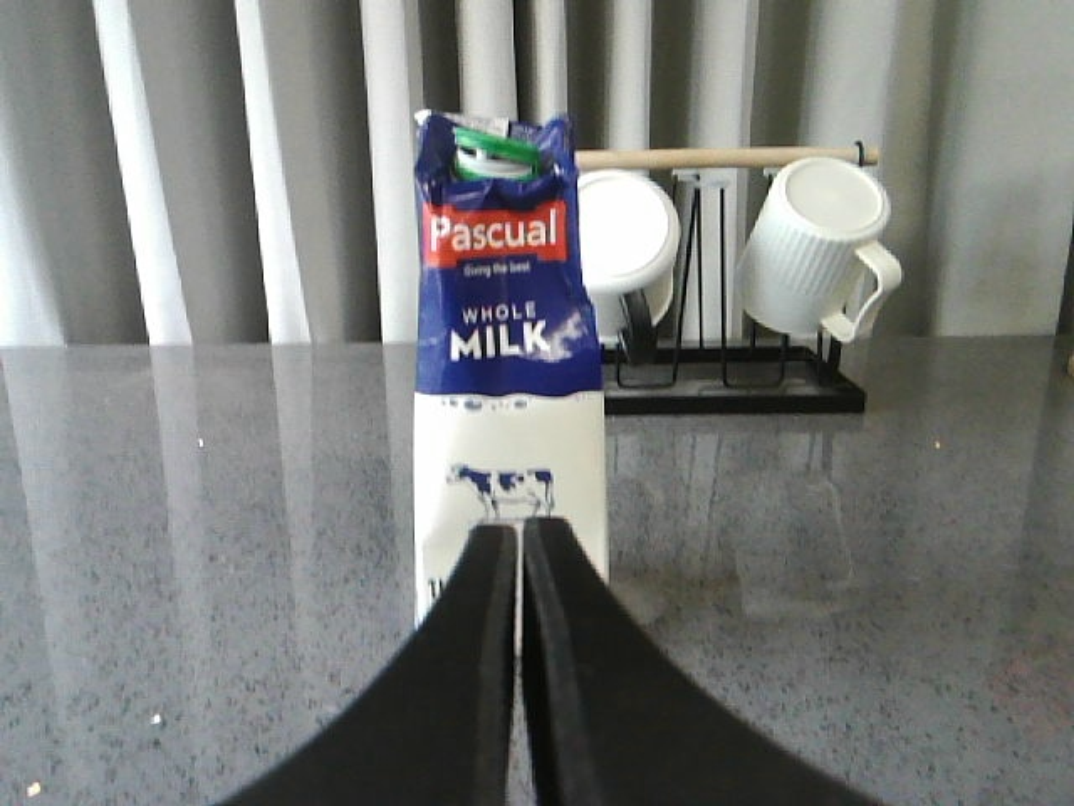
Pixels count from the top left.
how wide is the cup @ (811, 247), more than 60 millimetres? yes
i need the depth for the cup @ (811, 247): The camera depth at the cup @ (811, 247) is 521 millimetres.
